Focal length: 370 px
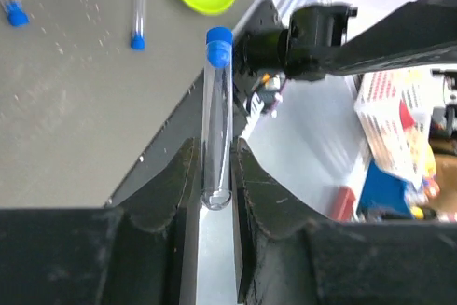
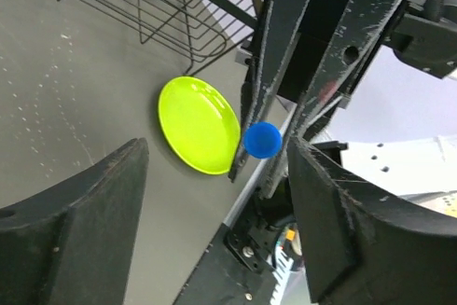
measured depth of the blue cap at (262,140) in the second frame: 12.7 cm
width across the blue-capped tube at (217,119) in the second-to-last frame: 1.2 cm
